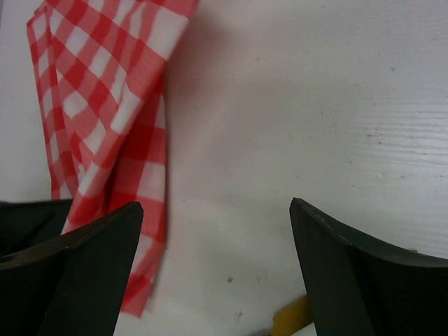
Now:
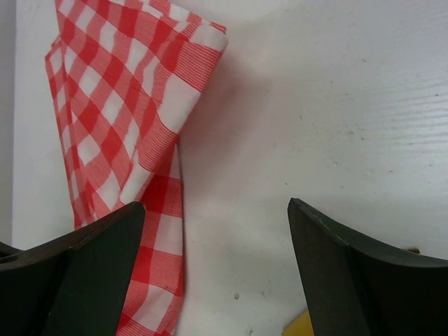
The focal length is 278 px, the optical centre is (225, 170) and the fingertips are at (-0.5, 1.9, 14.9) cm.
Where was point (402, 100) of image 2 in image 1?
[423, 112]
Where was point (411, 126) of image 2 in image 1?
[428, 137]
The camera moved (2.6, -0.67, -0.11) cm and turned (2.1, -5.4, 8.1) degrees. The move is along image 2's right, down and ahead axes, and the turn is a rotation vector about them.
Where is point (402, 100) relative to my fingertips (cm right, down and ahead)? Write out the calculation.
In image 1: (423, 112)
Lens distortion: small
With the camera's turn undone = (423, 112) rotated by (-2.1, 5.4, -8.1) degrees = (453, 88)
Shift in x = 453 - 402 = 51 px
Pixels from centre = 453 - 225 = 228 px
Depth = (focal length * move right - pixels from centre * move ahead) / shift = (278 * 2.6 - 228 * (-0.11)) / 51 = (722.8 - (-25.08)) / 51 = 747.88 / 51 = 14.7 cm
Right of the camera = (x - centre x) * depth / focal length = (402 - 225) * 14.7 / 278 = 9.4 cm
Down from the camera = (y - centre y) * depth / focal length = (100 - 170) * 14.7 / 278 = -3.7 cm
Offset = (right, down, depth) - fingertips = (9.4, -3.7, 14.7) - (-0.5, 1.9, 14.9) = (9.9, -5.6, -0.2) cm
Between the fingers? no
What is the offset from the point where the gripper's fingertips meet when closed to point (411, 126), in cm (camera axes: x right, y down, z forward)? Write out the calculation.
In image 1: (428, 137)
Lens distortion: small
With the camera's turn undone = (428, 137) rotated by (-2.1, 5.4, -8.1) degrees = (463, 113)
Shift in x = 463 - 411 = 52 px
Pixels from centre = 463 - 225 = 238 px
Depth = (focal length * move right - pixels from centre * move ahead) / shift = (278 * 2.6 - 238 * (-0.11)) / 52 = (722.8 - (-26.18)) / 52 = 748.98 / 52 = 14.4 cm
Right of the camera: about 9.8 cm
Down from the camera: about -2.3 cm
Offset = (right, down, depth) - fingertips = (9.8, -2.3, 14.4) - (-0.5, 1.9, 14.9) = (10.3, -4.2, -0.5) cm
Between the fingers? no
